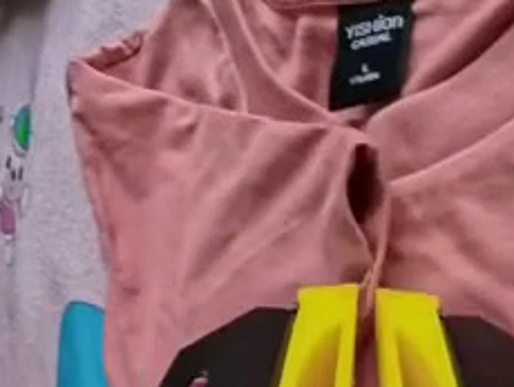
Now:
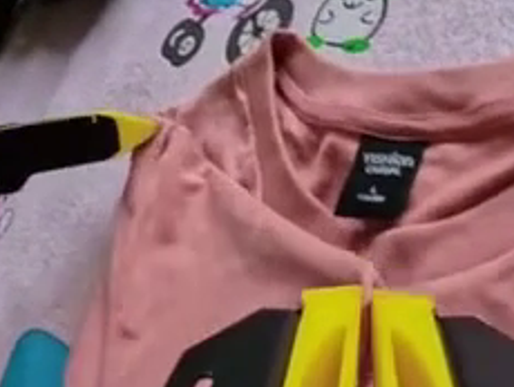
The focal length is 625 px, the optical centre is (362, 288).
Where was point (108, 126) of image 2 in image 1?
moved
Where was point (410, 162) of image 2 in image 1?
[399, 22]
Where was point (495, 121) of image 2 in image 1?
out of view
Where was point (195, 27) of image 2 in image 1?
out of view
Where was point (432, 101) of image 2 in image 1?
out of view
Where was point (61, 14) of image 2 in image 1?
out of view
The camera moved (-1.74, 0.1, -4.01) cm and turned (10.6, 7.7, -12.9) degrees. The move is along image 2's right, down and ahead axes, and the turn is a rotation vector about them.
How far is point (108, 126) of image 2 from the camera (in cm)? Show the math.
In image 1: it moved, so can't triangulate
Depth by eye ≈ 28.7 cm
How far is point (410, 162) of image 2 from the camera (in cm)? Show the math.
In image 1: (399, 22)
Lens distortion: too large to triangulate
Depth by eye ≈ 22.7 cm
